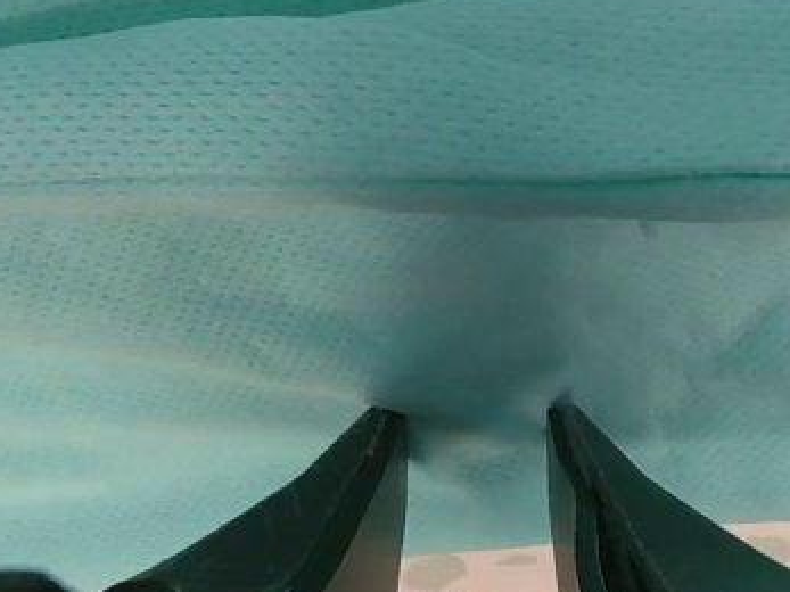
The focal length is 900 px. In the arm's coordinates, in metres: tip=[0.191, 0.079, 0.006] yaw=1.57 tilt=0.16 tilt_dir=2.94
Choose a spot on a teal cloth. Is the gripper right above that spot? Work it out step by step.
Teal cloth: pixel (208, 103)
Spot straight below the gripper: (474, 420)
Error right in the picture ≈ -0.030 m
Error up in the picture ≈ 0.065 m
Picture right, in the arm's axes = (cos(yaw), sin(yaw)) = (cos(1.57), sin(1.57)) = (0.001, 1.000)
Picture up, in the arm's axes = (-sin(yaw), cos(yaw)) = (-1.000, 0.001)
Move = error right * picture right + error up * picture up = -0.030 * (0.001, 1.000) + 0.065 * (-1.000, 0.001) = (-0.065, -0.030) m
Goal = tip + move = (0.191, 0.079) + (-0.065, -0.030) = (0.126, 0.049) m
Distance to move = sqrt((-0.065)^2 + (-0.030)^2) = 0.072 m
Lined up (within 0.02 m)? 0.072 >= 0.02, so no
